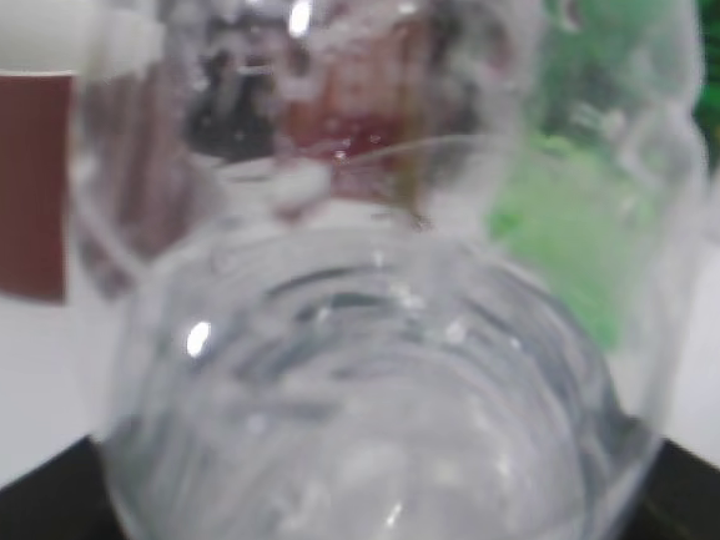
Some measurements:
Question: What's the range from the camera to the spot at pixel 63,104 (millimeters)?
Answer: 174

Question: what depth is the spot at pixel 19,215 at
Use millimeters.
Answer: 190

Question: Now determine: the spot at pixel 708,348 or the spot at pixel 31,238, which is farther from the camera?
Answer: spot at pixel 708,348

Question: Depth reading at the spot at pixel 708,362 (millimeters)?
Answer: 255

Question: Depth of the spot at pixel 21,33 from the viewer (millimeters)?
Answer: 219

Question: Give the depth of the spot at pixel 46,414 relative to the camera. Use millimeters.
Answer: 178

